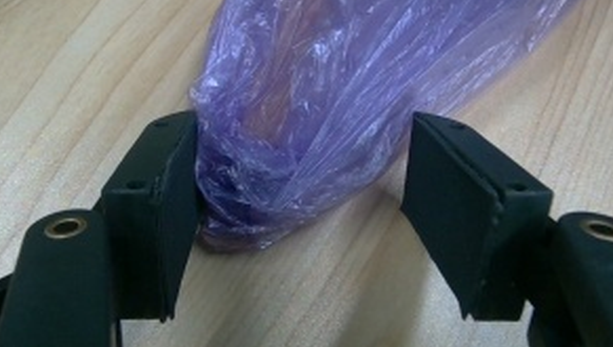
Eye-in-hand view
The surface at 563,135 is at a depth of 12.5 centimetres.
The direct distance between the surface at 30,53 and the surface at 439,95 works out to 11.2 centimetres.
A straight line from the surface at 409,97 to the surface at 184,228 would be 6.1 centimetres long.
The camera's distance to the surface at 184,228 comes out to 8.3 centimetres.
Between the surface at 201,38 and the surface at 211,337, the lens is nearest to the surface at 211,337.
